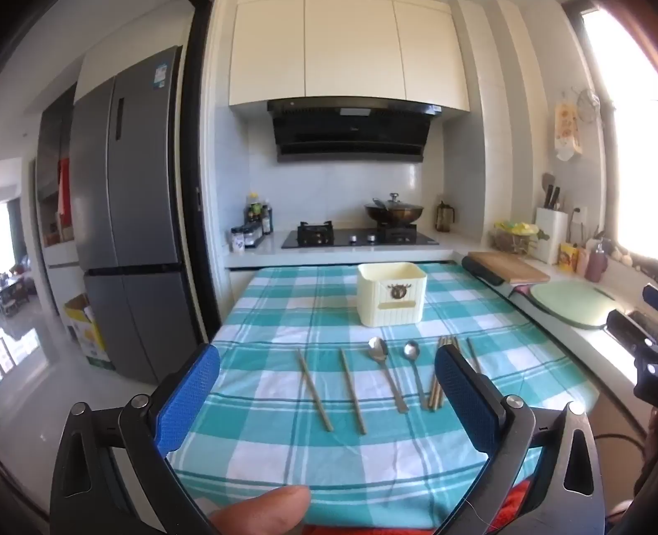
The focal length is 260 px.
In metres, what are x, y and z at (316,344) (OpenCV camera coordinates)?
(-0.027, 0.172, 0.558)

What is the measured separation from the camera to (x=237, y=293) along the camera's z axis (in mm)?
1109

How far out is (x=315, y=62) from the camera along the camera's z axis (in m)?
0.967

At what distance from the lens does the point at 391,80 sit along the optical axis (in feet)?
3.302

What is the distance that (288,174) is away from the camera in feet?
4.936

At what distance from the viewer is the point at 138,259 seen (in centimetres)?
98.5

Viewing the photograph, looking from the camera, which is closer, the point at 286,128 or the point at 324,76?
the point at 324,76

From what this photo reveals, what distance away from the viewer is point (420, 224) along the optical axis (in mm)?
1633

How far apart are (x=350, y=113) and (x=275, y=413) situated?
1346mm

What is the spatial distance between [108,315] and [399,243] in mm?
1692

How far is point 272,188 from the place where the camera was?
152.6cm

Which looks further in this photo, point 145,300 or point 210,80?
point 145,300

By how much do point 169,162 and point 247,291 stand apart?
652 millimetres

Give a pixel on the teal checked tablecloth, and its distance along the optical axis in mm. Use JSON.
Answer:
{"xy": [286, 313], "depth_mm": 695}

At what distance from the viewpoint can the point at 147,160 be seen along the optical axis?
2.772ft

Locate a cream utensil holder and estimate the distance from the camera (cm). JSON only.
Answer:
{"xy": [390, 294], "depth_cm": 58.9}

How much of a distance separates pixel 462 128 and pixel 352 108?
65.5 cm

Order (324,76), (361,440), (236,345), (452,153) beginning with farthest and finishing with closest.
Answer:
(452,153)
(324,76)
(236,345)
(361,440)

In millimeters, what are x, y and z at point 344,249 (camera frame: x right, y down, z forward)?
(69, -81, 1118)

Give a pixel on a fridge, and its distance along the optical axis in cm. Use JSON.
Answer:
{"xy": [124, 214], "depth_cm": 91.5}
